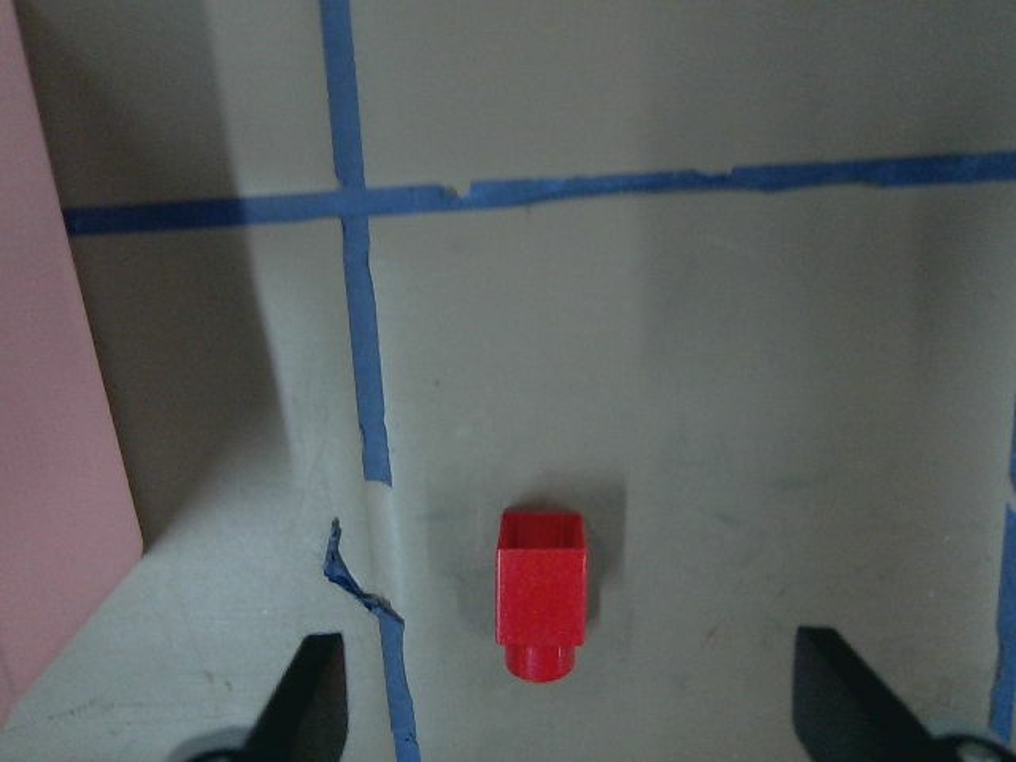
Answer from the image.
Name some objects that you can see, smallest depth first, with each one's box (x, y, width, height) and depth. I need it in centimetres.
- pink box: [0, 0, 141, 724]; 23.8 cm
- red plastic block: [495, 510, 92, 173]; 25.1 cm
- blue tape: [65, 137, 951, 98]; 25.6 cm
- blue tape: [321, 0, 71, 486]; 26.3 cm
- blue tape: [324, 519, 97, 243]; 30.2 cm

